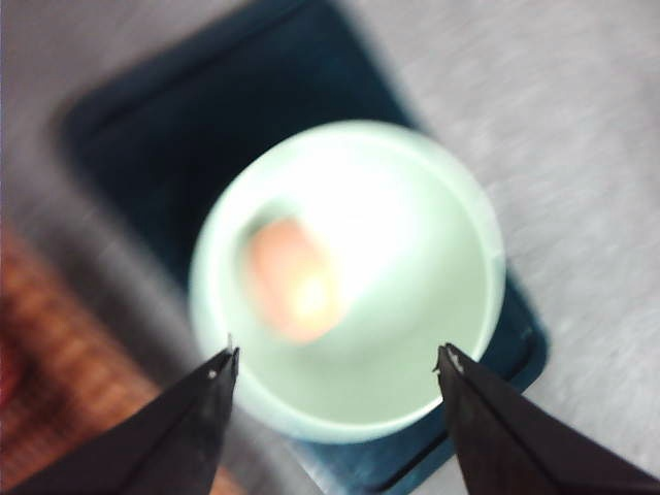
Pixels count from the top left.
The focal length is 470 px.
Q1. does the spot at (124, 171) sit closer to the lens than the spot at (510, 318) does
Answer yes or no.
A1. yes

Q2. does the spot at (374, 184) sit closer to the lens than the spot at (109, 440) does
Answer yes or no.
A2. no

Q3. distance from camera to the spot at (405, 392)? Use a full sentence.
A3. The range from the camera to the spot at (405, 392) is 224mm.

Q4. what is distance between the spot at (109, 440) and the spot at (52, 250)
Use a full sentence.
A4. distance from the spot at (109, 440) to the spot at (52, 250) is roughly 172mm

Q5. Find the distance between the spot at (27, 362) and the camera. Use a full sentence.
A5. Measured from the camera, the spot at (27, 362) is 206mm away.

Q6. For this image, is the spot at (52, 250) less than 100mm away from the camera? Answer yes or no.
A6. no

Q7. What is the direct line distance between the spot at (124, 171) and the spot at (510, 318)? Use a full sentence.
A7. Measured in 3D, the distance from the spot at (124, 171) to the spot at (510, 318) is 237mm.

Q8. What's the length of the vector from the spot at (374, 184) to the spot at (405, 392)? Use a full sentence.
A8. The spot at (374, 184) and the spot at (405, 392) sit about 102mm from each other.

